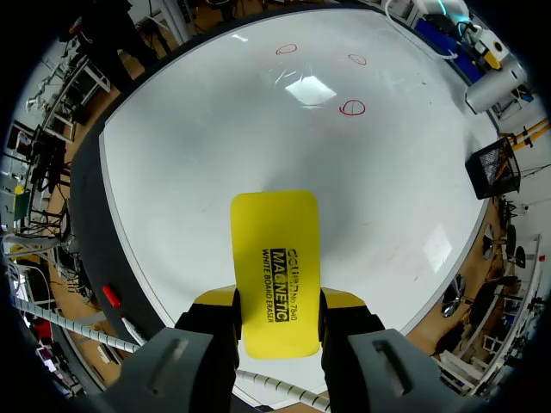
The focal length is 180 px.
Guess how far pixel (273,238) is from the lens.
3.6 inches
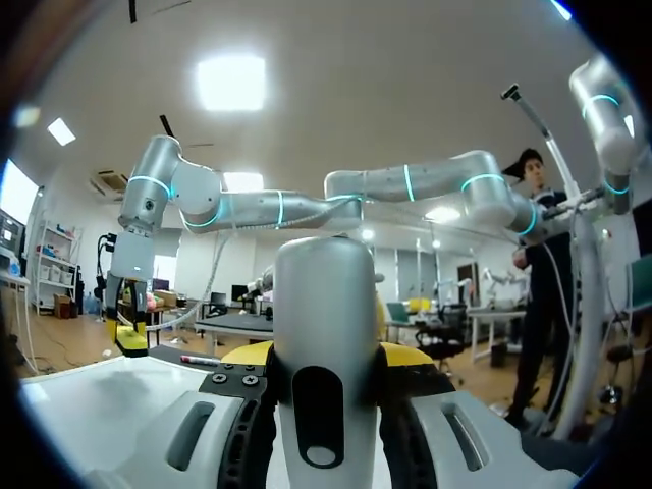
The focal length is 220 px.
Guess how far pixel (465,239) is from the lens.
210.2 inches
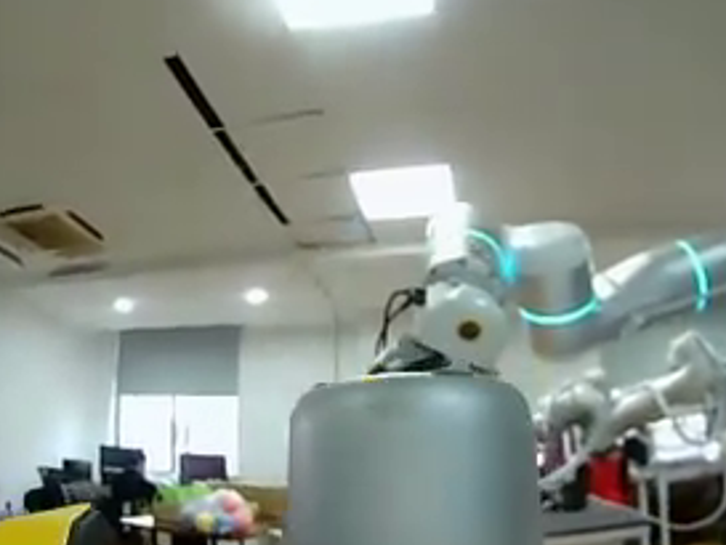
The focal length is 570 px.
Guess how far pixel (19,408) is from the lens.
178.4 inches
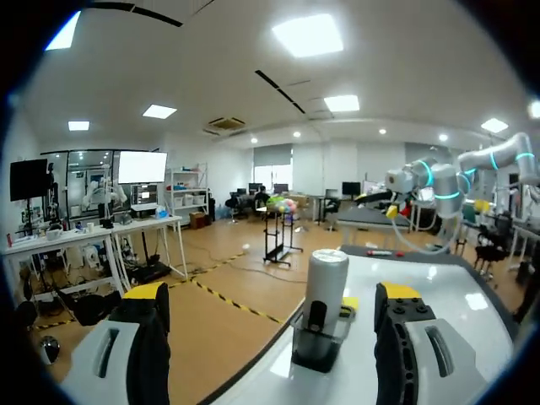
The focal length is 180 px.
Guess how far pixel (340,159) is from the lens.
188.9 inches
